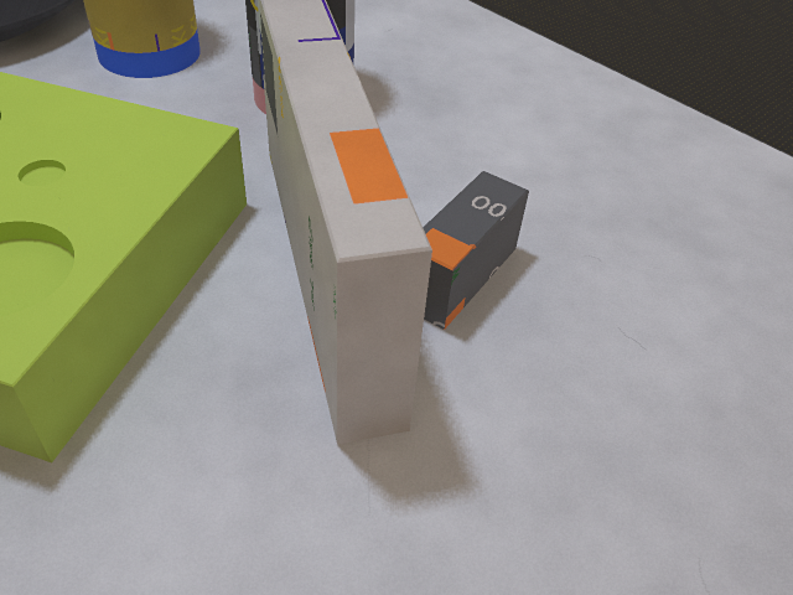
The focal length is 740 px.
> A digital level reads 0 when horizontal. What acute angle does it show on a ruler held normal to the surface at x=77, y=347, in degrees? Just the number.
0
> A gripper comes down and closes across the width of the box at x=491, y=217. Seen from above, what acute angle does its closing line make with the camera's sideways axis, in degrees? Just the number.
31
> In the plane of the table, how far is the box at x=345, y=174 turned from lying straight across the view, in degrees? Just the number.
76
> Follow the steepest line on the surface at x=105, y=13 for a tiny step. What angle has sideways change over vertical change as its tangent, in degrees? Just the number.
0
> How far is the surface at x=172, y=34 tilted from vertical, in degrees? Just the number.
0
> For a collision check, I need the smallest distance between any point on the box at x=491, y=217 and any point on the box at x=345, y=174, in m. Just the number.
0.01
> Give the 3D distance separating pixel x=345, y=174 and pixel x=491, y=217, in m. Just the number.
0.09
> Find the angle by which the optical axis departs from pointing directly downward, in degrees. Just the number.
44
